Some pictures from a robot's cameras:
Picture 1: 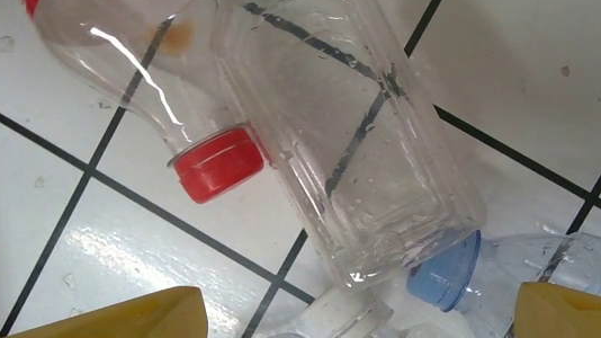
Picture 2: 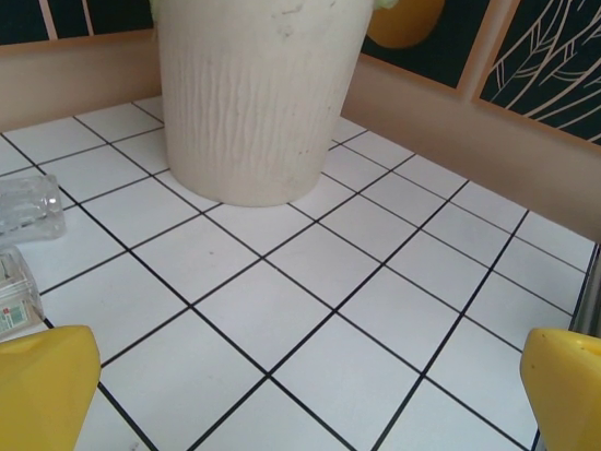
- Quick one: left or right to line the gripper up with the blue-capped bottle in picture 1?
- right
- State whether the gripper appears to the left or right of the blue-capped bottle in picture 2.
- right
